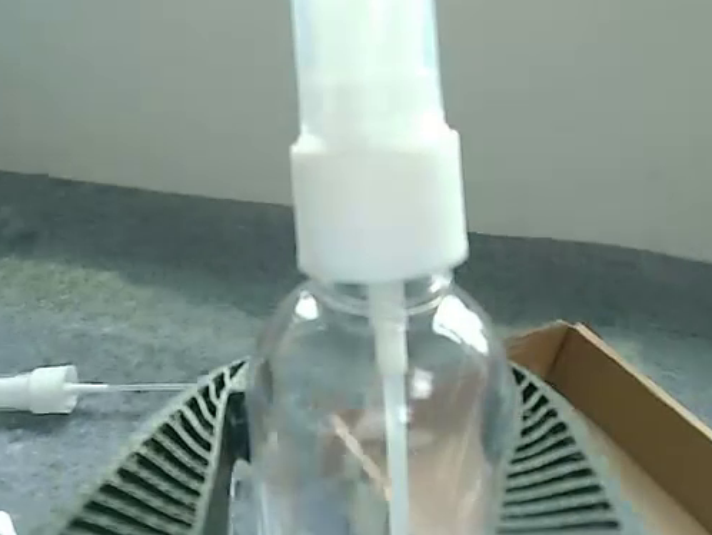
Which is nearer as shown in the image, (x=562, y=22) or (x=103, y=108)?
(x=562, y=22)

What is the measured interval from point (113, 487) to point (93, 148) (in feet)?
1.542

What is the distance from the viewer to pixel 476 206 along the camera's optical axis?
500mm

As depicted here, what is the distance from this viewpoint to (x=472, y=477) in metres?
0.101

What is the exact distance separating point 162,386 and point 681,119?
1.247ft

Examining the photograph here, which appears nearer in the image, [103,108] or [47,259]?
[47,259]

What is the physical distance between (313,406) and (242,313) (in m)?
0.310

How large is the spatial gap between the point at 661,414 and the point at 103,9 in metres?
0.428

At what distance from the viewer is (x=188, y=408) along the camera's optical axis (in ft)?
0.351

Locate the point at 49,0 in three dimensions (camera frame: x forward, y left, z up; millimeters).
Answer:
(445, 215, 187)

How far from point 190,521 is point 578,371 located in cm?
30.8

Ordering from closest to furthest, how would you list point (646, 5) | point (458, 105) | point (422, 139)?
point (422, 139) → point (646, 5) → point (458, 105)

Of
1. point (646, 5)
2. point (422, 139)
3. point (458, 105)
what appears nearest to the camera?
point (422, 139)

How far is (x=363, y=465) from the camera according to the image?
0.324ft

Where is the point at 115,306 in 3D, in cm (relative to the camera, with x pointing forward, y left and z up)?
(39.7, 14.9, -2.4)

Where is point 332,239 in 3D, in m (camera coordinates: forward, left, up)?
(0.091, 0.003, 0.004)

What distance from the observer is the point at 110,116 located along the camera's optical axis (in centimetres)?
48.9

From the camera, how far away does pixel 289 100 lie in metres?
0.468

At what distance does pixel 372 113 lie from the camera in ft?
0.281

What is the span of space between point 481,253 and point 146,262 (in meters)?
0.241

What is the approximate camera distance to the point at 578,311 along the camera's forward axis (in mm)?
439

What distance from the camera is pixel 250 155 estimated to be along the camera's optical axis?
0.496 meters

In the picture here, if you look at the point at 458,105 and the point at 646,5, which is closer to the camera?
the point at 646,5
